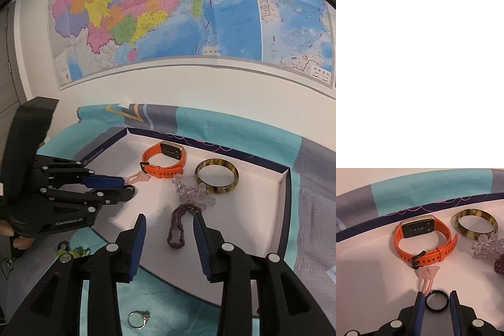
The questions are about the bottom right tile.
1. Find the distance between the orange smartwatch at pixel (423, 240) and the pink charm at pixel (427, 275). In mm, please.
55 mm
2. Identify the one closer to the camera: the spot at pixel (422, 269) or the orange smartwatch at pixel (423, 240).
The spot at pixel (422, 269)
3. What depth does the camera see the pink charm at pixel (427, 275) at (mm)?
143 mm
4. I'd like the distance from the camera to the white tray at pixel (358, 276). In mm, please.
155 mm
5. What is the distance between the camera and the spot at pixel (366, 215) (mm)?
246 mm
